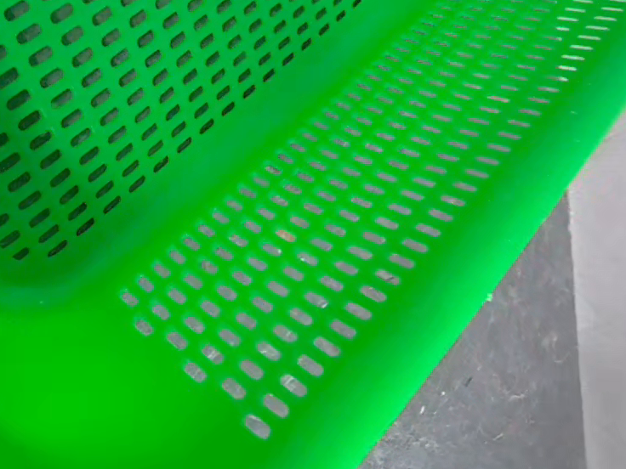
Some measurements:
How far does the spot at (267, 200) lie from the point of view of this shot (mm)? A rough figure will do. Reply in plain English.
The z-distance from the camera to the spot at (267, 200) is 188 millimetres.
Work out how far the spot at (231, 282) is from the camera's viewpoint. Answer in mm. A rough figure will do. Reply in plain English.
The spot at (231, 282) sits 163 millimetres from the camera.
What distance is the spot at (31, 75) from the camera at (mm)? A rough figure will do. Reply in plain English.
The camera is separated from the spot at (31, 75) by 139 millimetres.
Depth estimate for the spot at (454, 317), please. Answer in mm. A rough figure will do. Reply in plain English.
From where the picture was taken, the spot at (454, 317) is about 159 millimetres away.
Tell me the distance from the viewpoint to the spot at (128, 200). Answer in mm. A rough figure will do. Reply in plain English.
Measured from the camera, the spot at (128, 200) is 174 millimetres away.
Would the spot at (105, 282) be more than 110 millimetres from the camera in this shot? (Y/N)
Y.
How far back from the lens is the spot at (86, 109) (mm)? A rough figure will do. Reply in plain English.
Relative to the camera, the spot at (86, 109) sits at a depth of 155 millimetres.
